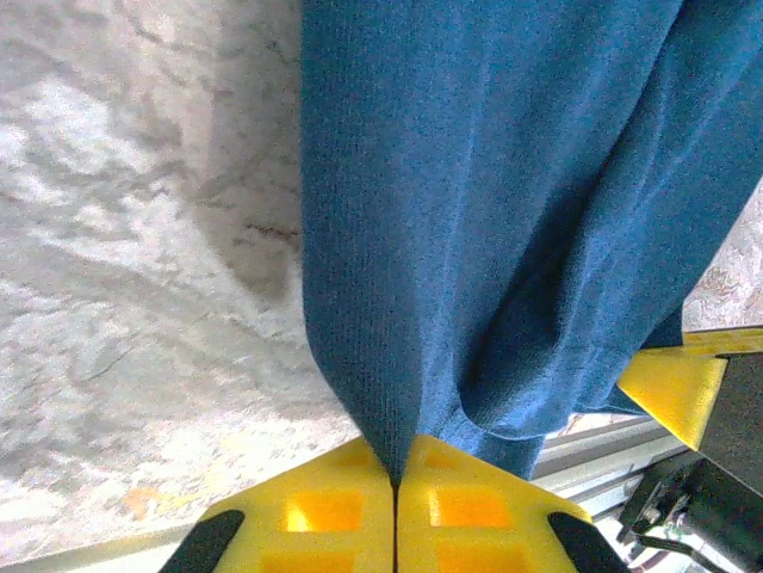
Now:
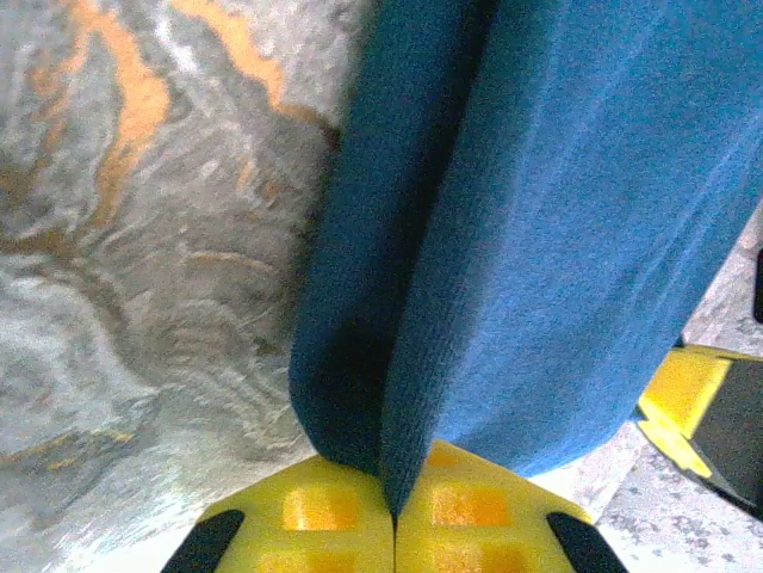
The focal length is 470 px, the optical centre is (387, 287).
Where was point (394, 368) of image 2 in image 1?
moved
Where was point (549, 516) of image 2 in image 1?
on the gripper
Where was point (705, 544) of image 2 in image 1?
out of view
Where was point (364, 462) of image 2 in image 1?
on the gripper
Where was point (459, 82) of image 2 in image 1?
moved
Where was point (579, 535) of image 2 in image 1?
on the gripper
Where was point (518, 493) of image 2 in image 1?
on the gripper
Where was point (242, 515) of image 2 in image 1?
on the gripper
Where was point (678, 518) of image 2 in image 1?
out of view
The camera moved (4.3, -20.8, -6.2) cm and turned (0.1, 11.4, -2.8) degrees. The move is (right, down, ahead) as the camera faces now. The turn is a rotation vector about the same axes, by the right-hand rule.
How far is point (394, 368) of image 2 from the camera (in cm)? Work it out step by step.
In image 1: it moved, so can't triangulate
Estimated depth ~ 7.0 cm
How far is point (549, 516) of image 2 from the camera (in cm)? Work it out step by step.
In image 1: it moves with the camera, so can't triangulate
Estimated depth ~ 6.2 cm
